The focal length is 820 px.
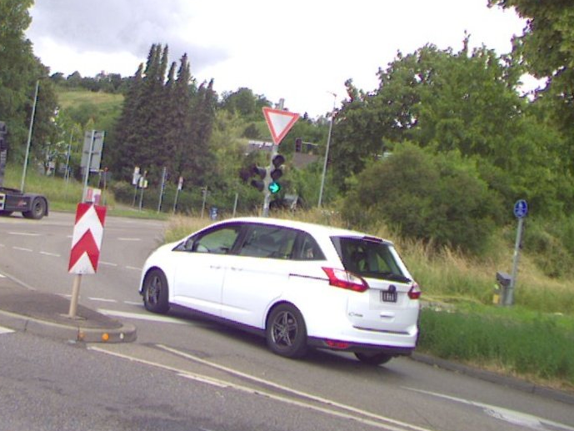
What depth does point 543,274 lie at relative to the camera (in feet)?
95.7

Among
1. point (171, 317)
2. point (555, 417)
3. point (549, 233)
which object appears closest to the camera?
point (555, 417)

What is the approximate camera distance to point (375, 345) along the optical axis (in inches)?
389

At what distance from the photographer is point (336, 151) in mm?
46743

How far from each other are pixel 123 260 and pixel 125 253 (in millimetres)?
2026

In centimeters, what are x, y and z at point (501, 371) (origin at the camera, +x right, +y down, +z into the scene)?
(283, 202, 1190)

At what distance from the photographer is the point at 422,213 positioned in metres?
26.9

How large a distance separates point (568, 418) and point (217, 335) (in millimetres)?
4091

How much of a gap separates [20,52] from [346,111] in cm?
2805

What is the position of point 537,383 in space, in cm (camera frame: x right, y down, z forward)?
(316, 209, 1147)

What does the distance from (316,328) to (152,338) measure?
1906mm

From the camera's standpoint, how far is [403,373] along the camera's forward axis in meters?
10.9

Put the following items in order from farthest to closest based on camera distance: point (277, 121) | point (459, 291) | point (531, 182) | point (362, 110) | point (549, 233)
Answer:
point (362, 110)
point (531, 182)
point (549, 233)
point (459, 291)
point (277, 121)

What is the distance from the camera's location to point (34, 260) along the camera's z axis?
55.6 ft

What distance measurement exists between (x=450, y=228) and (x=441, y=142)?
874 centimetres

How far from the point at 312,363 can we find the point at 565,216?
84.5ft

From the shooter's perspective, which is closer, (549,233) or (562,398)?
(562,398)

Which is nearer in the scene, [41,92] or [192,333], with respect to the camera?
[192,333]

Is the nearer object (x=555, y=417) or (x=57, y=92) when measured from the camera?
(x=555, y=417)

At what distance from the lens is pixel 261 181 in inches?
3178

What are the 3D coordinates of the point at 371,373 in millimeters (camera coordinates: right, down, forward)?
(963, 1798, 10172)

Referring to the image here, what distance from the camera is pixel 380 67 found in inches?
1917

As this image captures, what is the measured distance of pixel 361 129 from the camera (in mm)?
45752
